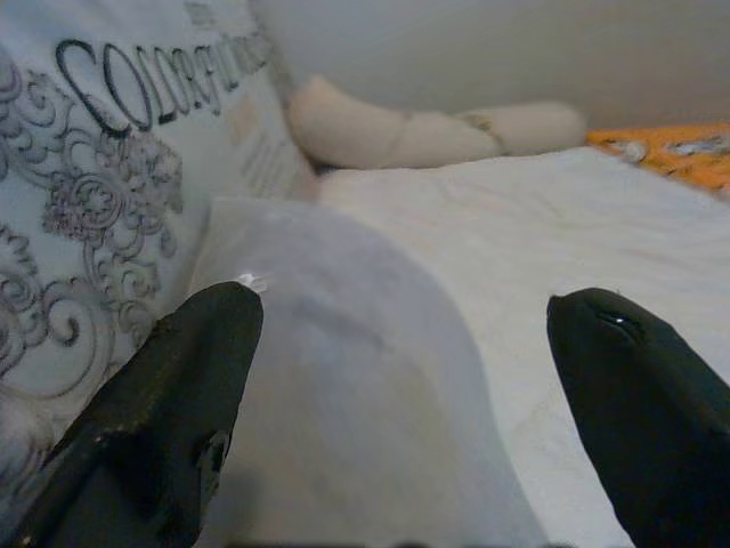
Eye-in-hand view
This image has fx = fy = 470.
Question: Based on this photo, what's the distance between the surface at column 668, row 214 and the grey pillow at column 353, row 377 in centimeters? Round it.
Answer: Approximately 78 centimetres

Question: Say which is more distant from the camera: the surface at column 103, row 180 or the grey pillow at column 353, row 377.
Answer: The surface at column 103, row 180

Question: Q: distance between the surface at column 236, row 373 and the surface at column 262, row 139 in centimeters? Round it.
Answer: Approximately 63 centimetres

